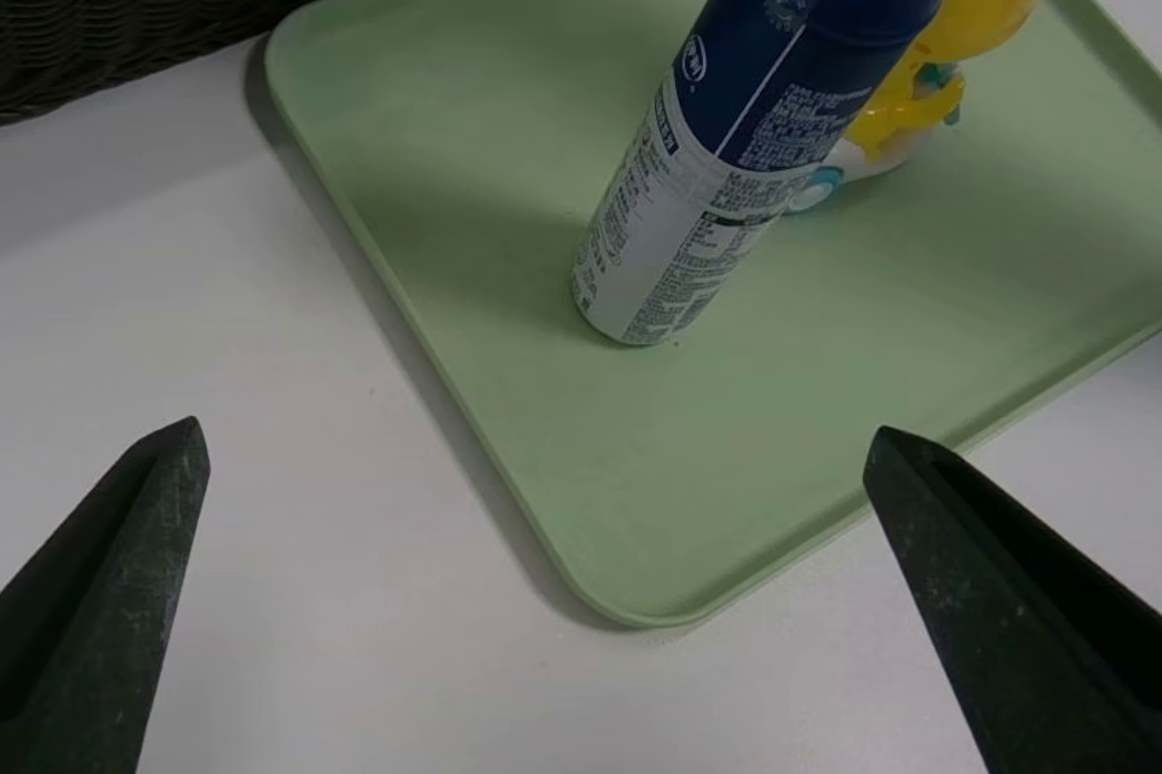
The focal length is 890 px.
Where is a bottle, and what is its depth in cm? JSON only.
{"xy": [800, 40], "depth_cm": 19.3}
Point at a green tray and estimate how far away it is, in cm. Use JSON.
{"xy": [928, 302], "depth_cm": 35.2}
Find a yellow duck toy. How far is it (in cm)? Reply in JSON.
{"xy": [922, 84], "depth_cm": 31.0}
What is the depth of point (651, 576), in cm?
29.4
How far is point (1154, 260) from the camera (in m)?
0.38
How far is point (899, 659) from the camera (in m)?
0.30
